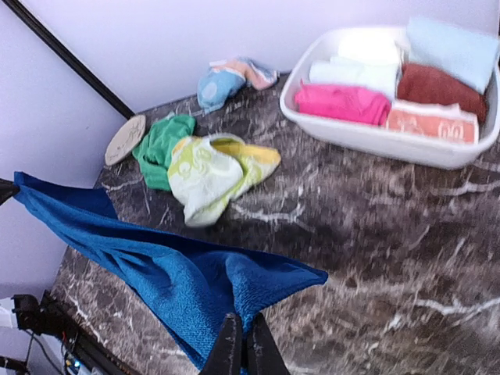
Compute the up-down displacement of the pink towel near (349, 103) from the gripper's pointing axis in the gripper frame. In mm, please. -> up 43 millimetres
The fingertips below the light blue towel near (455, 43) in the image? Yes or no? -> yes
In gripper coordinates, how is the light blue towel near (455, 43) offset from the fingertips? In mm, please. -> right 314 millimetres, up 165 millimetres, forward 274 millimetres
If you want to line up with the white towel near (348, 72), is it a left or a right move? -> right
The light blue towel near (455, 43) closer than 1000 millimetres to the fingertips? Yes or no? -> yes
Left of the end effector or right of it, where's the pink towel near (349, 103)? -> right
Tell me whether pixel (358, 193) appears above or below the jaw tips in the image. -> above
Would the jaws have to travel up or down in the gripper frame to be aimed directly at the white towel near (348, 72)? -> up
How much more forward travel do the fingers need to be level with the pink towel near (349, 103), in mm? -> 331 millimetres
